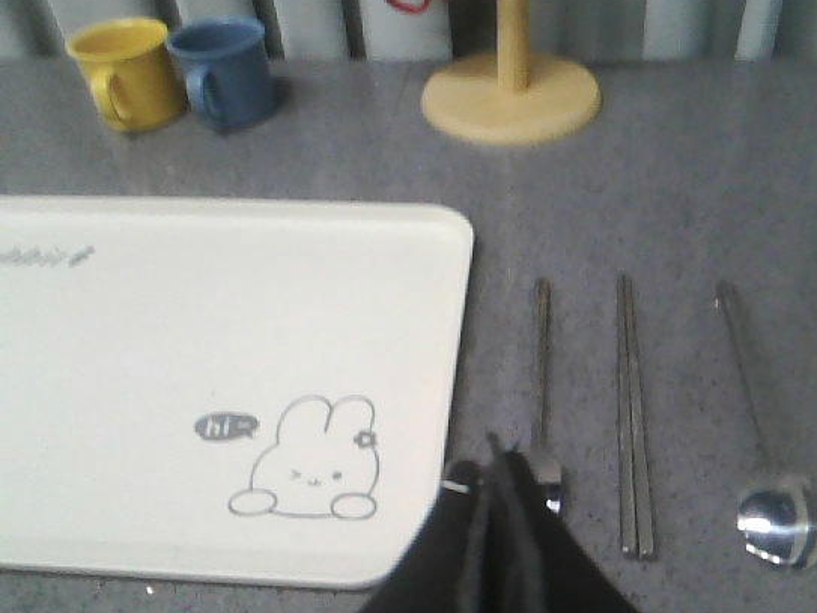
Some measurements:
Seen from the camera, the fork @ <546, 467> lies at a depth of 34 cm.
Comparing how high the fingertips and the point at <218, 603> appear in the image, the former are higher.
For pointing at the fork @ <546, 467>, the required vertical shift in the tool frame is down.
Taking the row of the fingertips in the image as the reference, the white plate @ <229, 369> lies above it.
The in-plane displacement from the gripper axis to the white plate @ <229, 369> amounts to 14 cm left and 10 cm down.
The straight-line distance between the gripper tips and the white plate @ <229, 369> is 31 cm.
